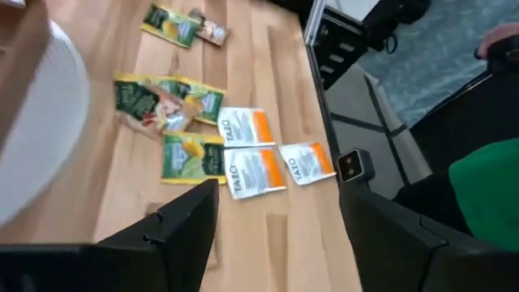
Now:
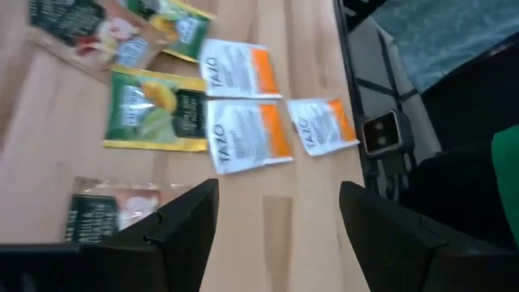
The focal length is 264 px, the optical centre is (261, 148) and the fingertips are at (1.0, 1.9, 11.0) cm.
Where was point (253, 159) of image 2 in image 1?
[257, 188]
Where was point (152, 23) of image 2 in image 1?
[186, 100]
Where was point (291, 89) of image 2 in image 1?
[282, 138]
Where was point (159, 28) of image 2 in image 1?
[190, 104]
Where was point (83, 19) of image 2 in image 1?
[146, 103]
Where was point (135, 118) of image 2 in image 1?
[179, 164]
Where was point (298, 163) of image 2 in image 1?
[290, 190]
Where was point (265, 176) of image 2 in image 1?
[266, 200]
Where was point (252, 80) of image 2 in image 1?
[254, 133]
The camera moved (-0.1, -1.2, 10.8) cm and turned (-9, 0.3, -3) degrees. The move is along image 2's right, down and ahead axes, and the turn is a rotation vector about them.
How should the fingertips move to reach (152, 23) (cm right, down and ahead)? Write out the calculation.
Same point in image 1: (186, 100)
Lens distortion: small
With the camera's turn undone = (186, 100) rotated by (9, -0.3, 3) degrees = (185, 51)
Shift in x = 185 − 152 = 33 px
Pixels from centre = 185 − 261 = -76 px
Depth = (focal length × move right − pixels from centre × move ahead) ÷ shift = (264 × (-0.1) − (-76) × 10.8) ÷ 33 = (-26.4 − (-820.8)) ÷ 33 = 794.4 ÷ 33 = 24.1 cm
Right of the camera ≈ -10.1 cm
Down from the camera ≈ -11.6 cm
From the fingertips = (right, down, depth) − fingertips = (-10.1, -11.6, 24.1) − (1.0, 1.9, 11.0) = (-11.1, -13.5, 13.1) cm
If I closed now, would that point be between the fingertips? no
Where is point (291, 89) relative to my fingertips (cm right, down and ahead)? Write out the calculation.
Same point in image 1: (282, 138)
Lens distortion: small
With the camera's turn undone = (282, 138) rotated by (9, -0.3, 3) degrees = (283, 97)
Shift in x = 283 − 291 = -8 px, too small to triangulate
Depth ≈ 29.9 cm
Right of the camera = (x − centre x) × depth ÷ focal length = (291 − 261) × 29.9 ÷ 264 = 3.4 cm
Down from the camera = (y − centre y) × depth ÷ focal length = (89 − 148) × 29.9 ÷ 264 = -6.7 cm
From the fingertips = (right, down, depth) − fingertips = (3.4, -6.7, 29.9) − (1.0, 1.9, 11.0) = (2.4, -8.6, 18.9) cm
If I closed now, would that point be between the fingertips? no
